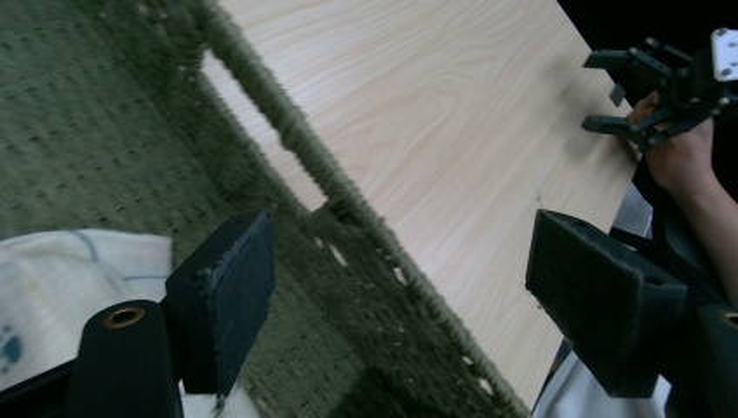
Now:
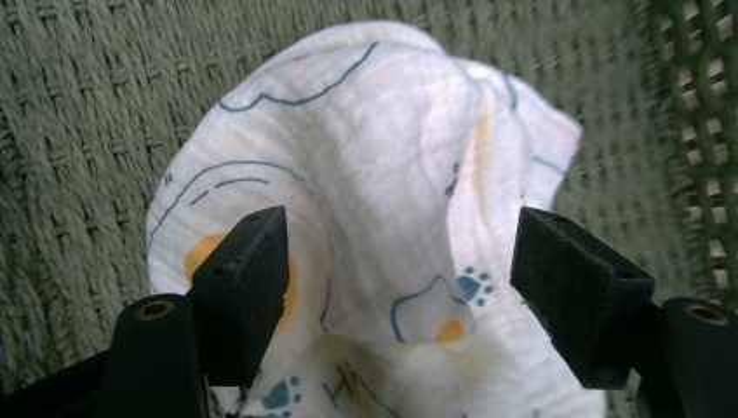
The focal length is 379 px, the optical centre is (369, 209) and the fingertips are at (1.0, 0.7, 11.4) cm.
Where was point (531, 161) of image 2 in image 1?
[125, 281]
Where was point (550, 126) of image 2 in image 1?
[138, 249]
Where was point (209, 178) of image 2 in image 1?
out of view
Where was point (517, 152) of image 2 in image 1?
[94, 287]
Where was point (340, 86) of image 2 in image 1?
out of view
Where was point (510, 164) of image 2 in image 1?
[90, 299]
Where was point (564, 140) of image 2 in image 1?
[155, 253]
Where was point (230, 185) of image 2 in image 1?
out of view
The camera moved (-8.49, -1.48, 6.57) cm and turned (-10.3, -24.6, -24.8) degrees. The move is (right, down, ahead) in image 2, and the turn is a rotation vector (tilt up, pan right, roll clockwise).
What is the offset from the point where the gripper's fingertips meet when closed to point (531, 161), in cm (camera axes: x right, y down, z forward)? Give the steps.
Match in image 1: (125, 281)
Lens distortion: small
Corrected for the turn = (125, 281) rotated by (10.3, 24.6, 24.8) degrees = (318, 147)
Parallax in x = 318 - 531 = -213 px
Pixels from centre = 318 - 369 = -51 px
Depth = (focal length * move right - pixels from centre * move ahead) / parallax = (379 * (-8.49) - (-51) * 6.57) / (-213) = (-3217.71 - (-335.07)) / (-213) = -2882.64 / (-213) = 13.5 cm
Right of the camera = (x - centre x) * depth / focal length = (531 - 369) * 13.5 / 379 = 5.8 cm
Down from the camera = (y - centre y) * depth / focal length = (161 - 209) * 13.5 / 379 = -1.7 cm
Offset = (right, down, depth) - fingertips = (5.8, -1.7, 13.5) - (1.0, 0.7, 11.4) = (4.8, -2.4, 2.1) cm
Is that point where the fingertips would close? no
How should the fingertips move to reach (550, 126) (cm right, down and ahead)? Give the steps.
Match in image 1: (138, 249)
Lens distortion: small
Corrected for the turn = (138, 249) rotated by (10.3, 24.6, 24.8) degrees = (336, 125)
Parallax in x = 336 - 550 = -214 px
Pixels from centre = 336 - 369 = -33 px
Depth = (focal length * move right - pixels from centre * move ahead) / parallax = (379 * (-8.49) - (-33) * 6.57) / (-214) = (-3217.71 - (-216.81)) / (-214) = -3000.9 / (-214) = 14.0 cm
Right of the camera = (x - centre x) * depth / focal length = (550 - 369) * 14.0 / 379 = 6.7 cm
Down from the camera = (y - centre y) * depth / focal length = (126 - 209) * 14.0 / 379 = -3.1 cm
Offset = (right, down, depth) - fingertips = (6.7, -3.1, 14.0) - (1.0, 0.7, 11.4) = (5.7, -3.8, 2.6) cm
Is that point where the fingertips would close? no
